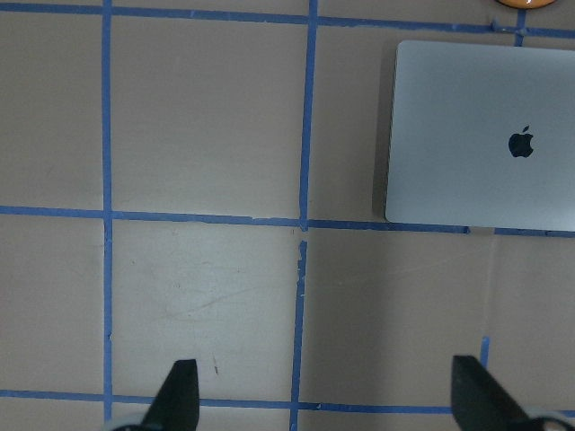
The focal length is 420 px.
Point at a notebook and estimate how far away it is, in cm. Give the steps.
Position in the image: (482, 136)
Edge pixels: (473, 227), (484, 45)
Span in the image = sqrt((484 - 473)^2 + (227 - 45)^2) = 182 px
True span ≈ 21.7 cm
Distance from the camera = focal length * true span / span in the image = 420 * 21.7 / 182 = 50.1 cm
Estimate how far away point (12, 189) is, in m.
0.512
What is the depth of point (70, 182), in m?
0.512
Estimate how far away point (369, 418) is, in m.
0.549
